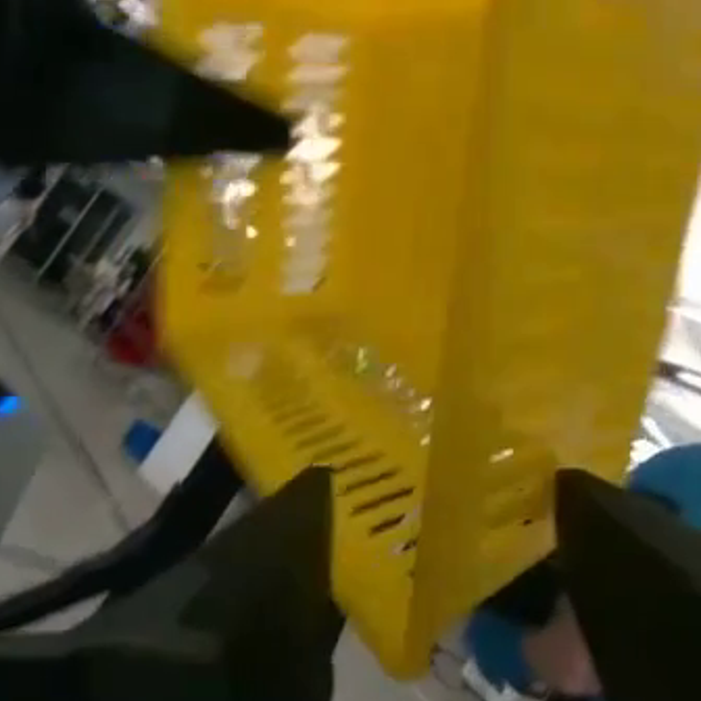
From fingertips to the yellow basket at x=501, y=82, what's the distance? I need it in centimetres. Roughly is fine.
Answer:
6 cm
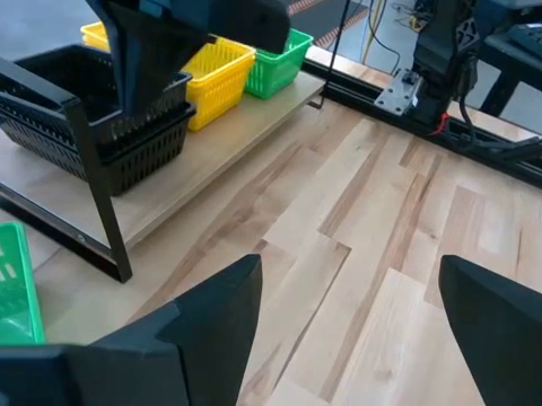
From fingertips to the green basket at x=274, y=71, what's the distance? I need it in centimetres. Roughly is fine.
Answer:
42 cm
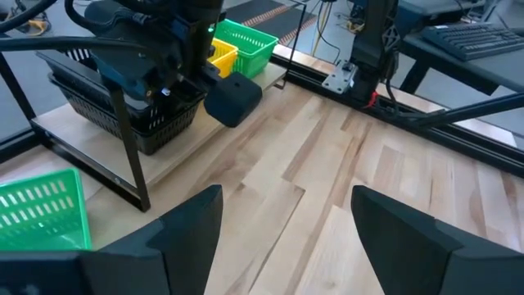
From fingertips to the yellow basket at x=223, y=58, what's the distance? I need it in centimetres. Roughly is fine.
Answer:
37 cm
